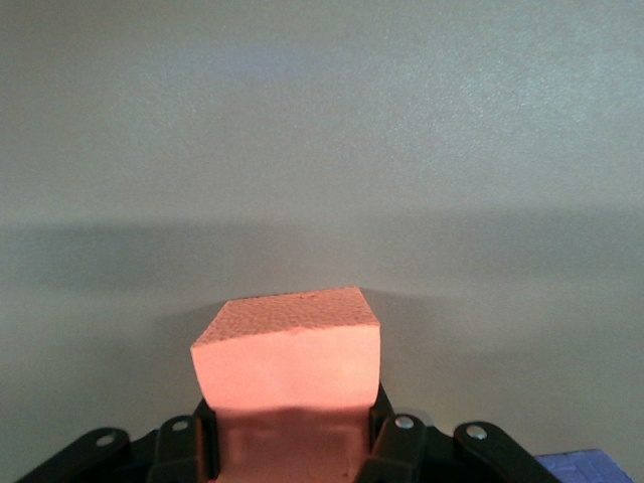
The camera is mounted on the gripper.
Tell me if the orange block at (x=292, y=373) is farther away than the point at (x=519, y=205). Nope
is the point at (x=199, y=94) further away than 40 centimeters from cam Nope
